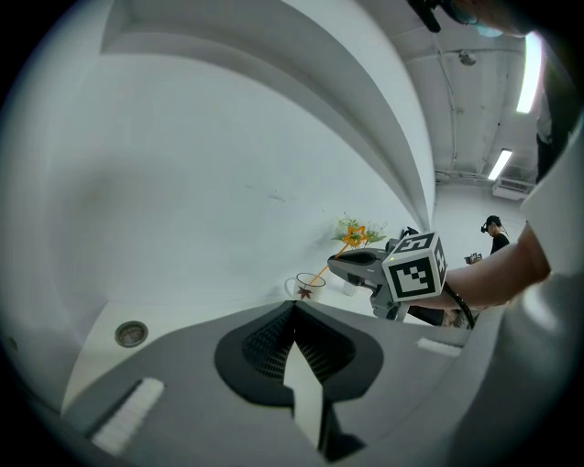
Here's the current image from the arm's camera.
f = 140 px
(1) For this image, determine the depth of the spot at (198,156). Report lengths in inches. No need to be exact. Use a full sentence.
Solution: The spot at (198,156) sits 9 inches from the camera.
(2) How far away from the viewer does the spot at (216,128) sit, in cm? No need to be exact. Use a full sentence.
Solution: Measured from the camera, the spot at (216,128) is 23 centimeters away.
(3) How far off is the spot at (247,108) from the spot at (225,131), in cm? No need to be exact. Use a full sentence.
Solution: Measured point to point, the spot at (225,131) and the spot at (247,108) are 8 centimeters apart.
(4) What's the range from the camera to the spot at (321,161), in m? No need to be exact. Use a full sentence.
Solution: The camera is separated from the spot at (321,161) by 0.40 meters.
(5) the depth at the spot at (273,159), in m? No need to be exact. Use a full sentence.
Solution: The spot at (273,159) has a depth from the camera of 0.32 meters.
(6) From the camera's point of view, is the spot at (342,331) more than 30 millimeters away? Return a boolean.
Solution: True
